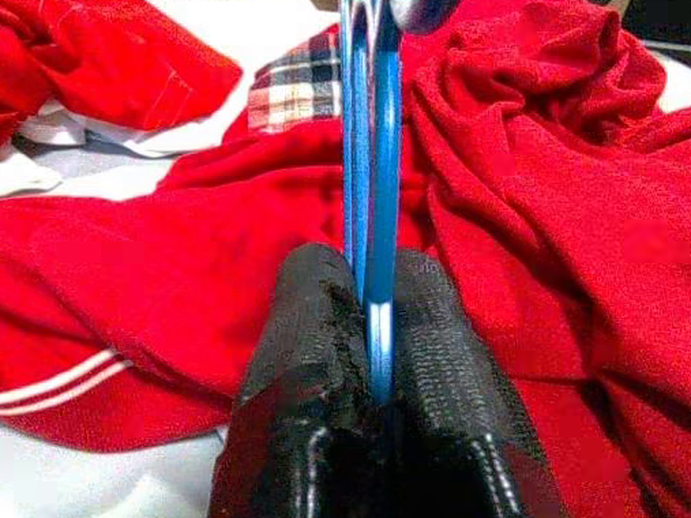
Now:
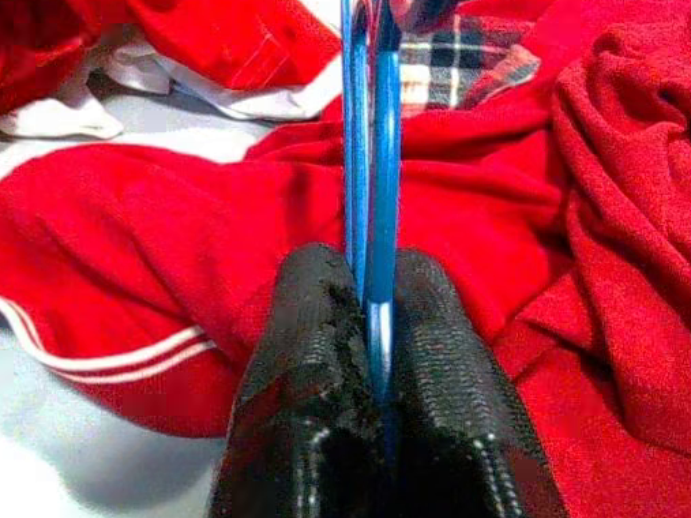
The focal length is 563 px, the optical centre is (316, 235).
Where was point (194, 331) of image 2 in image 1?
[109, 353]
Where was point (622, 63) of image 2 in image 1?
[462, 56]
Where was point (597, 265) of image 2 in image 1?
[452, 232]
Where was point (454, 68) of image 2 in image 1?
[334, 81]
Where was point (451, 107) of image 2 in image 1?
[335, 115]
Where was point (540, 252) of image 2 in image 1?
[414, 230]
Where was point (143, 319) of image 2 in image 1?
[59, 349]
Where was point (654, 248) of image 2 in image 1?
[494, 212]
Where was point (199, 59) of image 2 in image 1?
[105, 108]
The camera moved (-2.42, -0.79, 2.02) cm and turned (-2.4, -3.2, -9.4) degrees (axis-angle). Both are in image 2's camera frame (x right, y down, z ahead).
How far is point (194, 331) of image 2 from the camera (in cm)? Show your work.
Match in image 1: (109, 353)
Lens distortion: small
Corrected for the turn = (109, 353) rotated by (2.4, 3.2, 9.4) degrees = (131, 295)
Shift in x = 131 - 194 = -63 px
Pixels from centre = 131 - 316 = -185 px
Depth = (focal length * move right - pixels from centre * move ahead) / shift = (563 * (-2.42) - (-185) * 2.02) / (-63) = (-1362.46 - (-373.7)) / (-63) = -988.76 / (-63) = 15.7 cm
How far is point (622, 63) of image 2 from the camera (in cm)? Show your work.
Match in image 1: (462, 56)
Lens distortion: small
Corrected for the turn = (462, 56) rotated by (2.4, 3.2, 9.4) degrees = (529, 56)
Shift in x = 529 - 622 = -93 px
Pixels from centre = 529 - 316 = 213 px
Depth = (focal length * move right - pixels from centre * move ahead) / shift = (563 * (-2.42) - 213 * 2.02) / (-93) = (-1362.46 - 430.26) / (-93) = -1792.72 / (-93) = 19.3 cm
